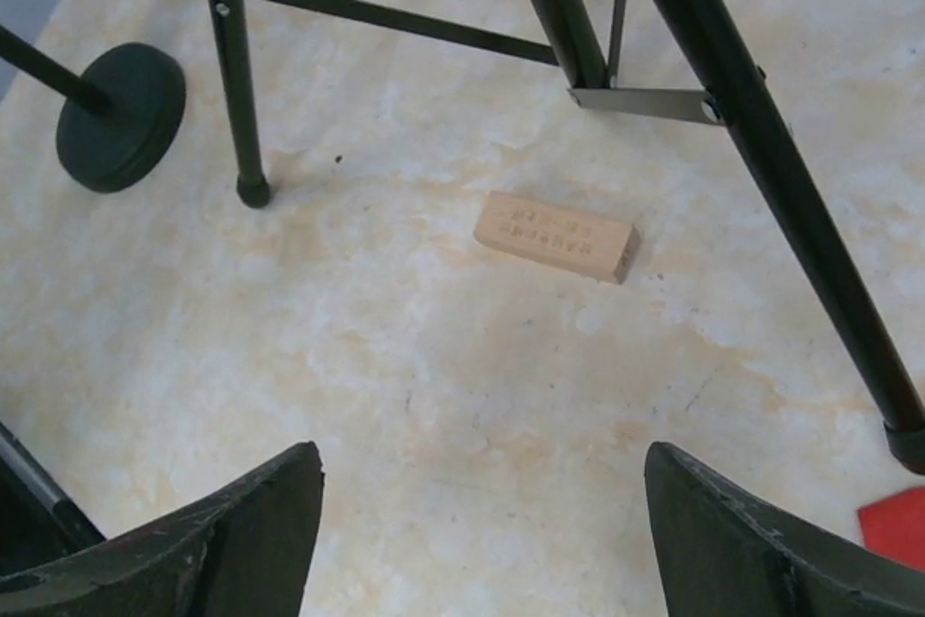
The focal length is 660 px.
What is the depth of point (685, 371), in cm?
28.3
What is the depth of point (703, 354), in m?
0.282
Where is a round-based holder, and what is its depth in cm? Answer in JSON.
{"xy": [111, 143], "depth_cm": 44.5}
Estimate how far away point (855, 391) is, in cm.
25.7
